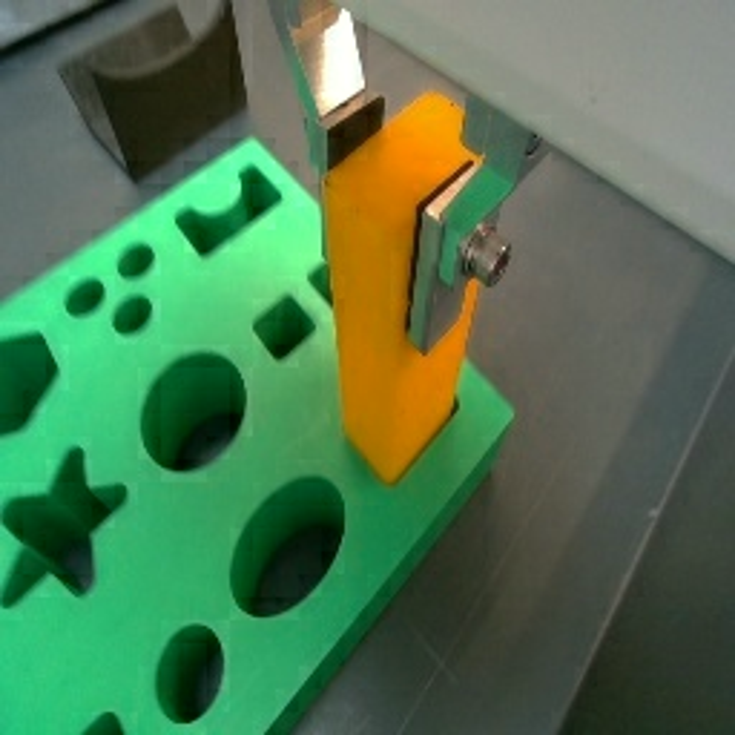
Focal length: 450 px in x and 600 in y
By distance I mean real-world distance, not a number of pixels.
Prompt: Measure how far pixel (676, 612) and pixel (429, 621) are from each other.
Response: Approx. 11.0 centimetres.

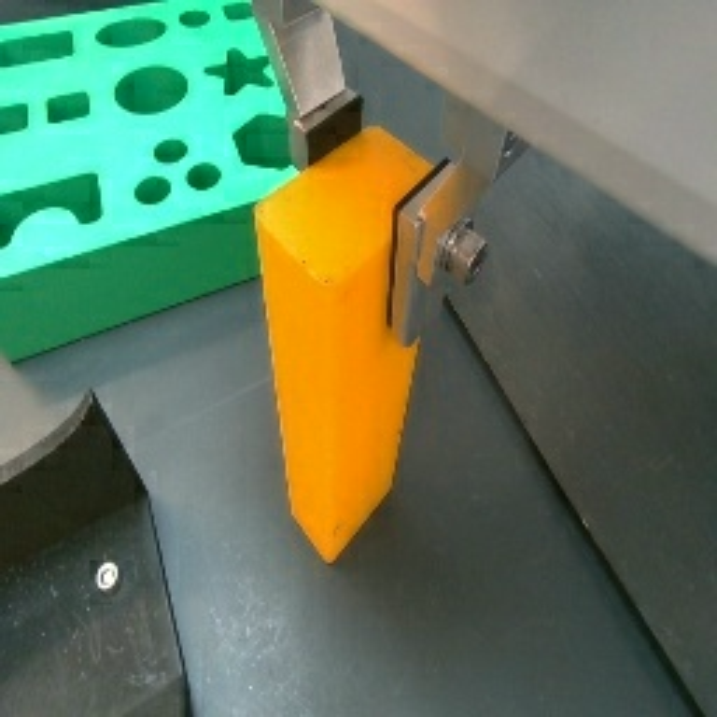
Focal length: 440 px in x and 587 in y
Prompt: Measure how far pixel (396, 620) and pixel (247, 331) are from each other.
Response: Approx. 16.0 centimetres.

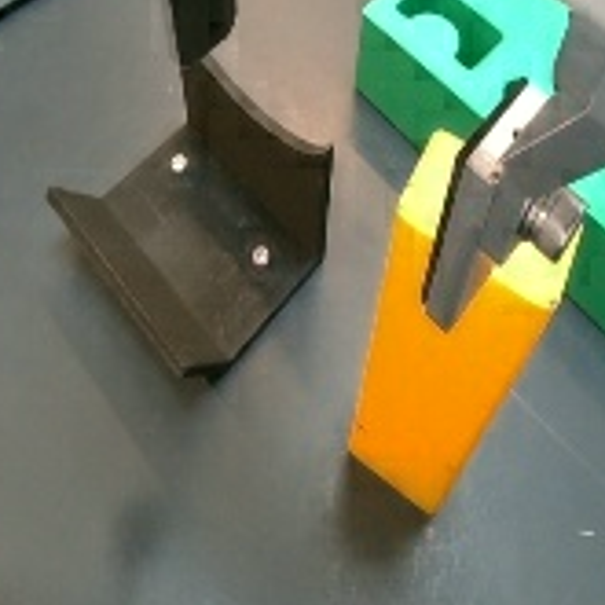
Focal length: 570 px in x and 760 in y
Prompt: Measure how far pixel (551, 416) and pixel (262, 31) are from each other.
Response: Approx. 28.1 centimetres.

